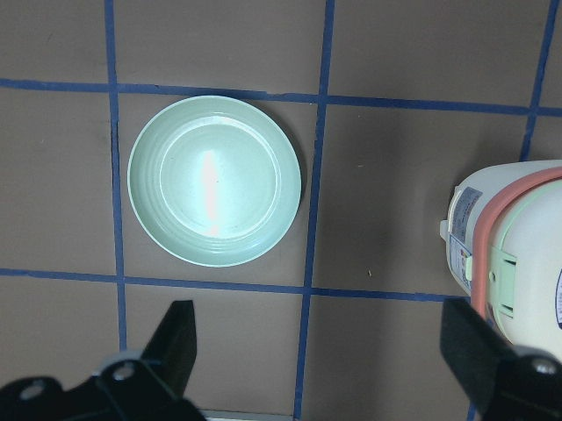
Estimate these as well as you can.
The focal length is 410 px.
From the lens, the spot at pixel x=219, y=337 is about 52.6cm away.
Seen from the camera, the spot at pixel x=220, y=102 lies at a depth of 46.6cm.
In the real scene, the spot at pixel x=539, y=14 and the spot at pixel x=145, y=219 are separated by 50.9cm, point to point.
The spot at pixel x=481, y=114 and the spot at pixel x=148, y=324 sit about 48.4cm from each other.
The range from the camera to the spot at pixel x=539, y=14 is 45.1cm.
The distance from the spot at pixel x=97, y=399 to the spot at pixel x=220, y=102 is 40.7cm.
When the spot at pixel x=97, y=399 and the spot at pixel x=481, y=114 are compared by distance to the camera, the closer is the spot at pixel x=97, y=399.
